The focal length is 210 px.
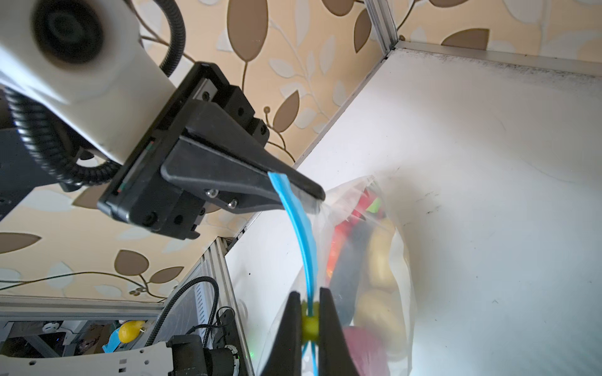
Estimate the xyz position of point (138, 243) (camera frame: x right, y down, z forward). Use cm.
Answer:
(-43.9, 14.7, 54.1)

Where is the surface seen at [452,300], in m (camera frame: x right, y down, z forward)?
(0.194, 0.150, 0.285)

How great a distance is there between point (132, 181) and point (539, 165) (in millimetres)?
445

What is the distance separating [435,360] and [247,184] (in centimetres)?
33.3

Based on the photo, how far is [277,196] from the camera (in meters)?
0.11

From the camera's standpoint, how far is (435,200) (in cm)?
34.6

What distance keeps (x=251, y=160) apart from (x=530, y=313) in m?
0.35

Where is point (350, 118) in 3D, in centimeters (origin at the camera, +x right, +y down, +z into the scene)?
(10.5, -15.0, 53.3)

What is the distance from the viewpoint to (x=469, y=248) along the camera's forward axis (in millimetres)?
296

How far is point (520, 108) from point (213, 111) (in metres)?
0.44

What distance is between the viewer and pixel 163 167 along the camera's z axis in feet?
0.35

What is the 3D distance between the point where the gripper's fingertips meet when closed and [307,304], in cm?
1.0

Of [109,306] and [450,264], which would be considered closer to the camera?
[450,264]

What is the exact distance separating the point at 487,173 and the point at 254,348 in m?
0.52

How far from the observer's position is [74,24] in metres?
0.07

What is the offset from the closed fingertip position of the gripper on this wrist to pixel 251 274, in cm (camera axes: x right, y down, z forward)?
(-14.0, 16.1, 42.3)

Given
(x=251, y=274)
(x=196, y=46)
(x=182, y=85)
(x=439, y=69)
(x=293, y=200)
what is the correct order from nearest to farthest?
1. (x=293, y=200)
2. (x=182, y=85)
3. (x=196, y=46)
4. (x=439, y=69)
5. (x=251, y=274)

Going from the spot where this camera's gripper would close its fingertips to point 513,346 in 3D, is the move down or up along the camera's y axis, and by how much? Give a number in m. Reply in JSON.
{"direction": "down", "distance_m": 0.125}

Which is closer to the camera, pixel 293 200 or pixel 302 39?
pixel 293 200

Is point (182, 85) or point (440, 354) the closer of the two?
point (182, 85)

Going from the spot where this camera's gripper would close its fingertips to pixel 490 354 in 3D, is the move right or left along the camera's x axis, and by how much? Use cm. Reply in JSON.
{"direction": "right", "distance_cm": 21.4}

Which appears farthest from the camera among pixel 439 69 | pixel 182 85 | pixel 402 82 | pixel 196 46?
pixel 402 82

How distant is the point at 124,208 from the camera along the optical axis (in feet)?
0.33

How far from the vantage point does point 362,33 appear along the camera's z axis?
1.820 ft

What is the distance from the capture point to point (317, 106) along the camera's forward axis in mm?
598

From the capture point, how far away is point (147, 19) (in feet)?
1.15

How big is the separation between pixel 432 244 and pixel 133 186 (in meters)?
0.36
